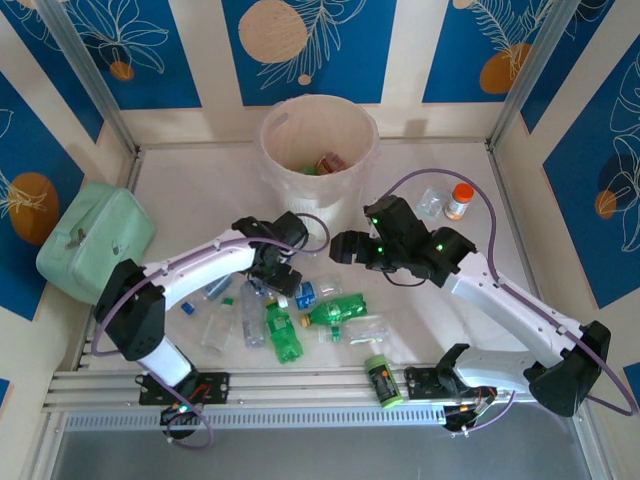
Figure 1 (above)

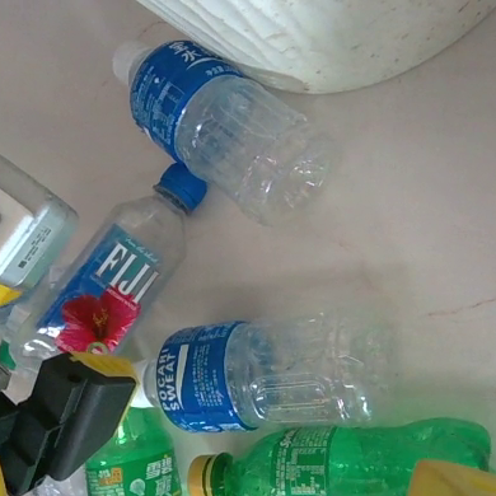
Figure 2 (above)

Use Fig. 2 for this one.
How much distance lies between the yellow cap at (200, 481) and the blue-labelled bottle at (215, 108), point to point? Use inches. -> 8.3 inches
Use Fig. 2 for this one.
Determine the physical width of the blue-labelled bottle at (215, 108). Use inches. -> 2.3 inches
